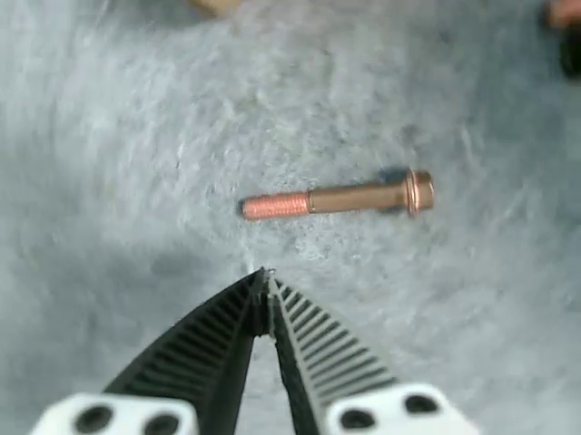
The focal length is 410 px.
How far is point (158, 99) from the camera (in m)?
0.171
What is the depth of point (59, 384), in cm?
22.6
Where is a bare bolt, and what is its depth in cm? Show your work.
Location: (337, 197)
Edges: (246, 198), (434, 190)
Span in pixels = √((434 - 246)² + (198 - 190)²) = 188 px
Physical span ≈ 7.6 cm
Distance = focal length · physical span / span in pixels = 410 · 7.6 / 188 = 16.6 cm
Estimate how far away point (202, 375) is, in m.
0.086
